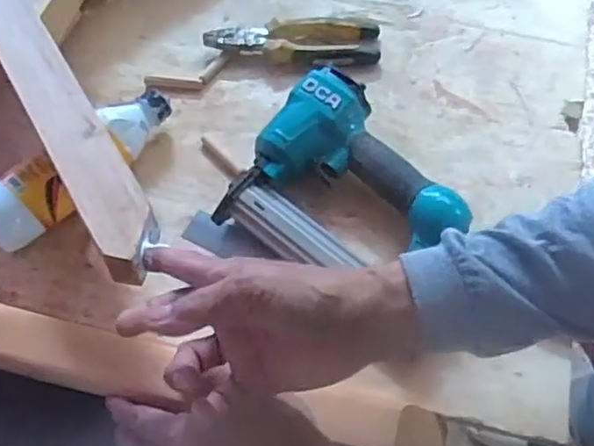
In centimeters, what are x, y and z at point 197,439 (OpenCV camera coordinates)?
(-6.0, 13.3, 40.3)

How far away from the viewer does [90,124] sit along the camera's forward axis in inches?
19.75

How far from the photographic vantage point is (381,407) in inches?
17.86

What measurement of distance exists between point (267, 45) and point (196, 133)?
0.12m

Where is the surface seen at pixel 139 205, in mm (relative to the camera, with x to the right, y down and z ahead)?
(-112, -14, 467)

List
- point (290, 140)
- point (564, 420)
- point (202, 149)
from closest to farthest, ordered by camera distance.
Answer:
point (564, 420), point (290, 140), point (202, 149)

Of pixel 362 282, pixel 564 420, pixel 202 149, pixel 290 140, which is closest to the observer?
pixel 362 282

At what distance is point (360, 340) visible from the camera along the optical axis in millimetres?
369

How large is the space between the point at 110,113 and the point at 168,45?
0.450ft

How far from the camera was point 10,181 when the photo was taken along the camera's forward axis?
0.53 meters

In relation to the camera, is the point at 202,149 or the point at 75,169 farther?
the point at 202,149

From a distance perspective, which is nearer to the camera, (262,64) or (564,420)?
(564,420)

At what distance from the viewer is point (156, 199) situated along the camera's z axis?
576 millimetres

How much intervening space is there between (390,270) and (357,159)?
0.629 ft

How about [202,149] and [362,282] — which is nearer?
[362,282]

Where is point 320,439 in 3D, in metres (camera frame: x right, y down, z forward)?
(0.017, 0.137, 0.410)

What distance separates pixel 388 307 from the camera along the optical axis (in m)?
0.36

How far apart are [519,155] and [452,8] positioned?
0.658 feet

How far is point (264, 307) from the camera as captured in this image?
1.163ft

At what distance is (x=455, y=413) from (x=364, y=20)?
40.7 centimetres

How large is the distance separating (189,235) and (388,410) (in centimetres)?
22.6

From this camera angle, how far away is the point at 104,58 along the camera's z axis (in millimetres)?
670

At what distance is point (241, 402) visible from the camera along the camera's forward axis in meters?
0.41
